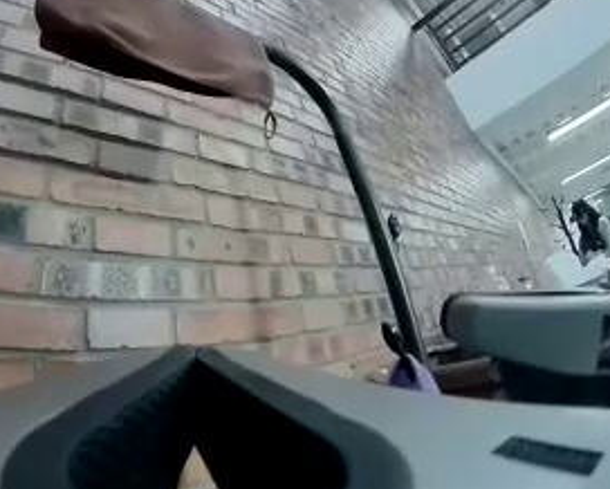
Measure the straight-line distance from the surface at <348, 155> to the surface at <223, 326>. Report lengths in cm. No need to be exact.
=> It's about 31 centimeters.
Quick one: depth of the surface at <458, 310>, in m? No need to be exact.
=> Its depth is about 0.17 meters.
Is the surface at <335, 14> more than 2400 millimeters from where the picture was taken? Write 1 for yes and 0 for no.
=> 0
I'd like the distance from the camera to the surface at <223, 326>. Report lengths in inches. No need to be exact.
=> The surface at <223, 326> sits about 19 inches away.
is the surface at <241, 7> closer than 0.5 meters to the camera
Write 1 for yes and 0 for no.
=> 0
